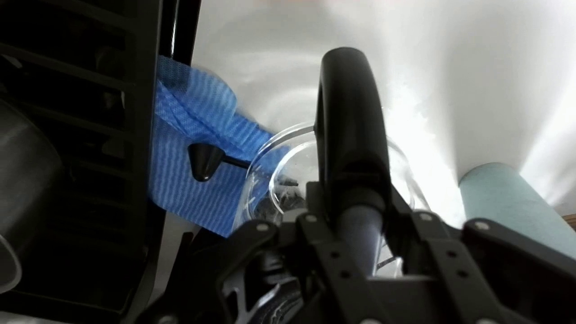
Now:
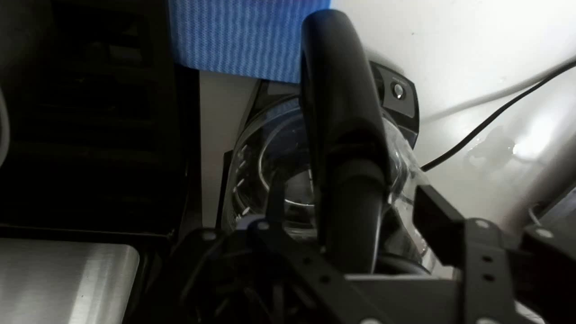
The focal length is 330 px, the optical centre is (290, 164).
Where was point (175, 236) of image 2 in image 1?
[125, 309]
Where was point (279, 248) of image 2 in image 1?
on the gripper
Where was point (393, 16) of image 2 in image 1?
hidden
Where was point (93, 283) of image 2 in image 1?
out of view
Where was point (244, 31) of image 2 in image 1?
[203, 191]
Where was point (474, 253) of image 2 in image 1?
on the gripper
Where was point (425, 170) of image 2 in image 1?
hidden
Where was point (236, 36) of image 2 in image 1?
[196, 194]
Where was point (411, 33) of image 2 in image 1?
hidden
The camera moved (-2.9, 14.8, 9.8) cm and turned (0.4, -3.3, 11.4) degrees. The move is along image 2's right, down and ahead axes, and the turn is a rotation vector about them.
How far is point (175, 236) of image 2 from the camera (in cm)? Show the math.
Same point in image 1: (125, 309)
Lens distortion: small
Corrected for the turn = (125, 309) rotated by (-0.4, 3.3, -11.4) degrees = (179, 336)
Shift in y = 336 - 236 = 100 px
Pixels from centre = 336 - 164 = 172 px
Depth = (focal length × move down - pixels from centre × move ahead) / shift = (330 × 14.8 - 172 × 9.8) / 100 = (4884 - 1685.6) / 100 = 3198.4 / 100 = 32.0 cm
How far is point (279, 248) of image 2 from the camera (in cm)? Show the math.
Same point in image 1: it moves with the camera, so can't triangulate
Depth ≈ 10.1 cm
